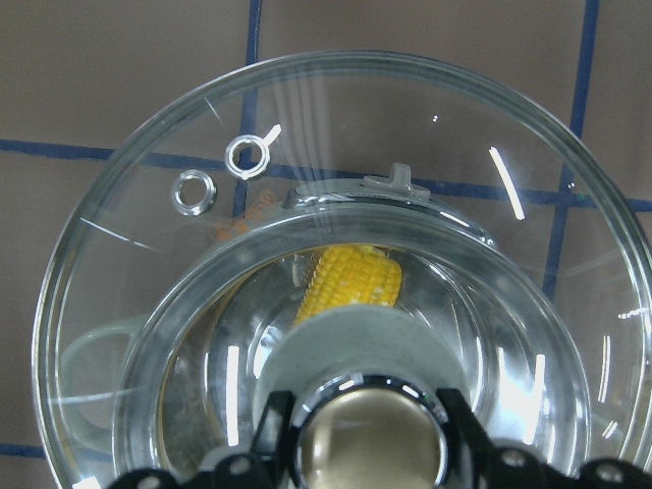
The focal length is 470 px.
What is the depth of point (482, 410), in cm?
26.8
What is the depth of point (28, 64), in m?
0.331
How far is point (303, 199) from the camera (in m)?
0.223
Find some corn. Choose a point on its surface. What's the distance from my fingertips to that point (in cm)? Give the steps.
Where the fingertips would meet: pixel (363, 416), depth: about 16.0 cm
Corn: pixel (354, 274), depth: about 26.3 cm
Forward = object depth - fingertip depth = 26.3 - 16.0 = 10.3 cm
Right of the fingertips: about 0.3 cm
Down from the fingertips: about -4.2 cm
Distance = sqrt(forward^2 + right^2 + down^2) = sqrt(10.3^2 + 0.3^2 + (-4.2)^2) = 11.1 cm
